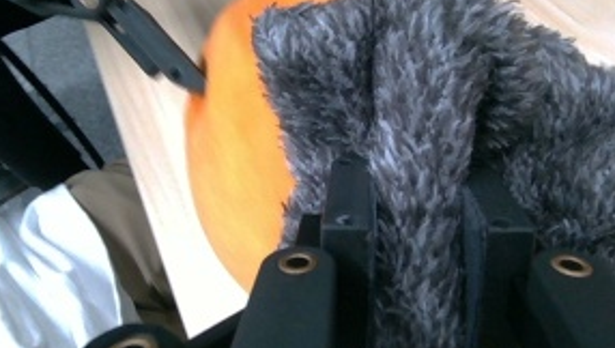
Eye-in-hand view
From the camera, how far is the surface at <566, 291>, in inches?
2.4 in

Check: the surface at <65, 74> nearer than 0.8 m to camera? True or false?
false

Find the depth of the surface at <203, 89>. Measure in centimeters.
15.9 cm

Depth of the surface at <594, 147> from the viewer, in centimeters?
8.6 cm

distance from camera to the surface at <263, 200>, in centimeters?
13.7 cm

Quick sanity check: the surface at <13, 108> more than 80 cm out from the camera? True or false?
false

